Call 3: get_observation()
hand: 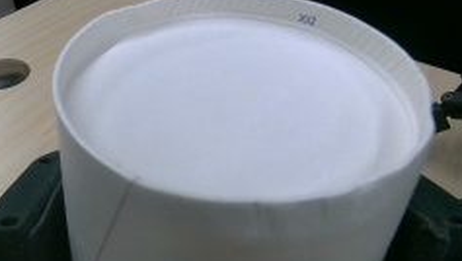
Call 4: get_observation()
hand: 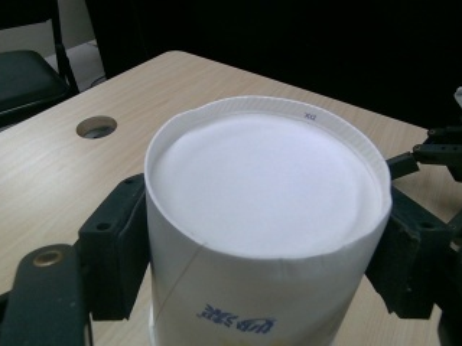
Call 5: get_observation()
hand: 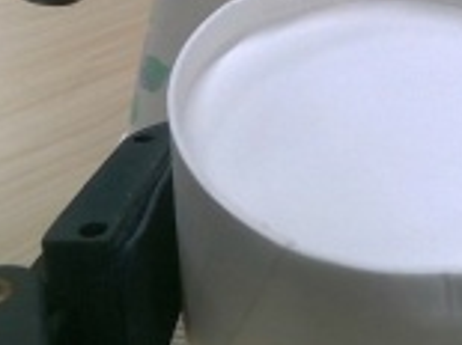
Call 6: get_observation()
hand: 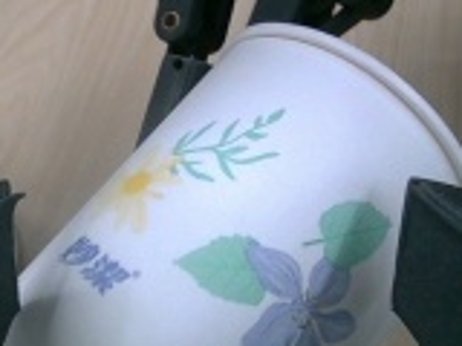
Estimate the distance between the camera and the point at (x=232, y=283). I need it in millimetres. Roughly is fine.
~97 millimeters.
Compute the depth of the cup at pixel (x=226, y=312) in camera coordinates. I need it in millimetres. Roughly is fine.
~97 millimeters.
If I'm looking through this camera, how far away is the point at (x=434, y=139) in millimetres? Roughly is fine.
~110 millimeters.
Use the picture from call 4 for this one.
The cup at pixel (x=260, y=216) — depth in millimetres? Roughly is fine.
~69 millimeters.
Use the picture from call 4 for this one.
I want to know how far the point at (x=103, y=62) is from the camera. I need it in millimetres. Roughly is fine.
~1400 millimeters.
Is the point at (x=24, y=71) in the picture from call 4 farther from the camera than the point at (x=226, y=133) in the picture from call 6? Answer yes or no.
Yes.
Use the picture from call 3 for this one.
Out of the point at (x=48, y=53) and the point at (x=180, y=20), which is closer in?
The point at (x=180, y=20).
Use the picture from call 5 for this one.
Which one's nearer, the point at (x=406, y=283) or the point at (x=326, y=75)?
The point at (x=406, y=283).
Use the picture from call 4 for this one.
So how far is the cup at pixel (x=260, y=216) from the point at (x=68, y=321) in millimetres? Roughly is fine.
~40 millimeters.
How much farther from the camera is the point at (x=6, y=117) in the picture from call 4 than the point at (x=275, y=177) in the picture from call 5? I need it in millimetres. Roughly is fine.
763 millimeters.
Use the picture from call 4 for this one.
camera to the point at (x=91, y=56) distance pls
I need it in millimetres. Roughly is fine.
~1620 millimeters.
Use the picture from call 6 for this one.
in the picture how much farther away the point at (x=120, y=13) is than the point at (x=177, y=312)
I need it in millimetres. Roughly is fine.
~269 millimeters.
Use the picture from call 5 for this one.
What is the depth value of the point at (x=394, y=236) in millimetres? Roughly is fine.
~64 millimeters.
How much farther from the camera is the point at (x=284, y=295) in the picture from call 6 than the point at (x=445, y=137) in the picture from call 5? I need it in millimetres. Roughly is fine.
28 millimeters.
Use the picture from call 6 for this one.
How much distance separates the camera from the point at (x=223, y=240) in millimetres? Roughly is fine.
~98 millimeters.
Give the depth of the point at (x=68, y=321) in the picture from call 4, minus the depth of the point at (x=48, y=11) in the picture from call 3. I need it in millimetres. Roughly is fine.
-404 millimeters.
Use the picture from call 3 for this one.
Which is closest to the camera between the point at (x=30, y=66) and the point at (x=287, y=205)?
The point at (x=287, y=205).
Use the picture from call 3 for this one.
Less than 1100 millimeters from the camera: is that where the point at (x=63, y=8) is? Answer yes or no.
Yes.
